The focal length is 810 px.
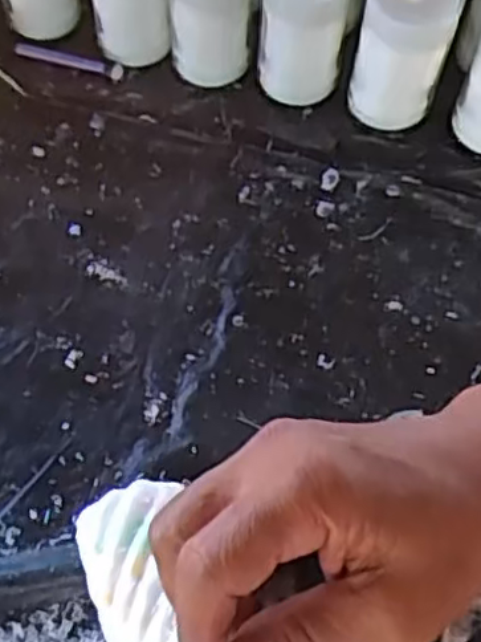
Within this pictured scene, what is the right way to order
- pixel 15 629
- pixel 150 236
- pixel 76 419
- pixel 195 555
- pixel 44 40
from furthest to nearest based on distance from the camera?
pixel 44 40 > pixel 150 236 > pixel 76 419 > pixel 15 629 > pixel 195 555

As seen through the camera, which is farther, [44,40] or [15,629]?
[44,40]

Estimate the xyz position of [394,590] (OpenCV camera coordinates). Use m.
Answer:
(0.046, 0.080, 0.238)

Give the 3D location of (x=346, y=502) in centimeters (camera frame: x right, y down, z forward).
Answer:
(3.1, 5.3, 23.7)

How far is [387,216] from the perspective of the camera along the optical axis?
64.1 cm

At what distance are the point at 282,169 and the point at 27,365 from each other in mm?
251

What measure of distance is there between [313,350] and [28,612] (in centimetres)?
26.9

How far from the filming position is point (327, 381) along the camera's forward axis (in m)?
0.585

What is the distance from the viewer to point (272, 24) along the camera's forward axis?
2.092ft

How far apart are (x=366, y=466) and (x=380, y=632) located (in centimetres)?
5.0

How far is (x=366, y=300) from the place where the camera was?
0.615 m

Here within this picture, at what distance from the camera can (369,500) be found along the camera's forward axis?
0.239 meters

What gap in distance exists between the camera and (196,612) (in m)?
0.232

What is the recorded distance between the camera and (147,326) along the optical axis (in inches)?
23.91

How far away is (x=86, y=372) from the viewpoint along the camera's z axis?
0.589m

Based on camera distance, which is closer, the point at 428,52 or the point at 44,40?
the point at 428,52

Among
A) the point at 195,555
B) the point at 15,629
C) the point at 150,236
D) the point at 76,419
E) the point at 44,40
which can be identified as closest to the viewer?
the point at 195,555

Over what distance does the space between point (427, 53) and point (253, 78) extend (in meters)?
0.147

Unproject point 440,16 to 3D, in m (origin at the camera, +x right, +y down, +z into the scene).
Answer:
(0.136, -0.206, 0.600)

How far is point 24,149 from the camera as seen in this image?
2.214 feet

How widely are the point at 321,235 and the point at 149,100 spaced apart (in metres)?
0.188

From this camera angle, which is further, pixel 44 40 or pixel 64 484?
pixel 44 40

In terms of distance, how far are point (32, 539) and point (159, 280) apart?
0.215 m
